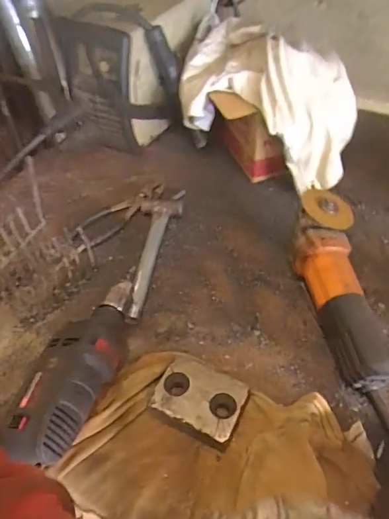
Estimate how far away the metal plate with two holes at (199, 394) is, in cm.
48.7
